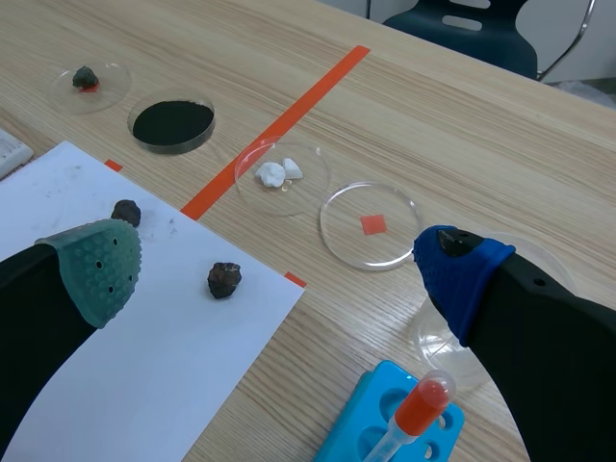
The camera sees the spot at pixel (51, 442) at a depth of 24.1 centimeters.
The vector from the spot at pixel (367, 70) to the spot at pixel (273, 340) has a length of 34.1 centimeters.
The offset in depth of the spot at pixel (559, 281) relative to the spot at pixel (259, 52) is -15.9 centimeters.
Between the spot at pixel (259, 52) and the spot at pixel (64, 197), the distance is 28.3 centimeters.
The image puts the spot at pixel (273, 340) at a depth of 28.2 centimeters.
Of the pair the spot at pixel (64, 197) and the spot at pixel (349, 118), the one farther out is the spot at pixel (349, 118).
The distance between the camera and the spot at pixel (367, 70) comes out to 45.7 centimeters.
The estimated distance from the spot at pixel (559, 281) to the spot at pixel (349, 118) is 25.5 centimeters.
